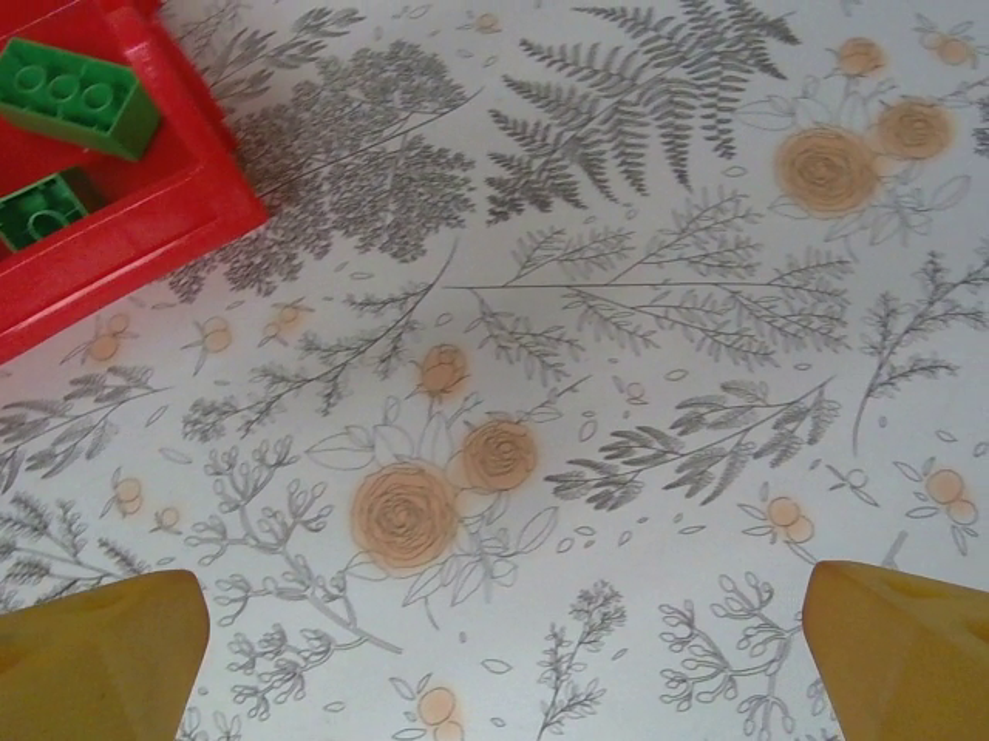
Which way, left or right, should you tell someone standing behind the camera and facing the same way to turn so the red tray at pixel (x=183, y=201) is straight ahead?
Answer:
left
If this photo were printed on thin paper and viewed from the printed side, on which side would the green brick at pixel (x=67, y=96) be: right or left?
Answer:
left
